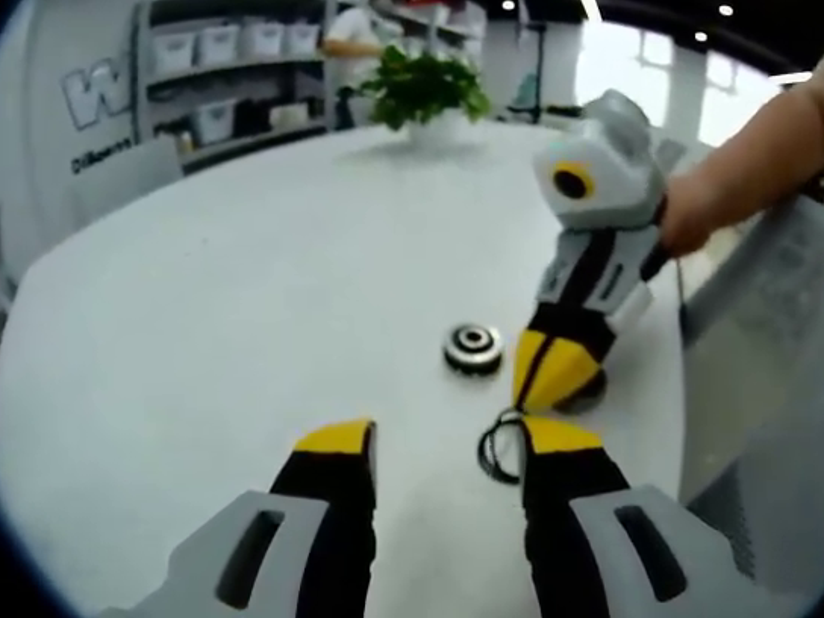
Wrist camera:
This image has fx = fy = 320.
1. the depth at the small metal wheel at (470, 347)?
21.7 centimetres
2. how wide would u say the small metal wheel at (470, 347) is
4.1 centimetres
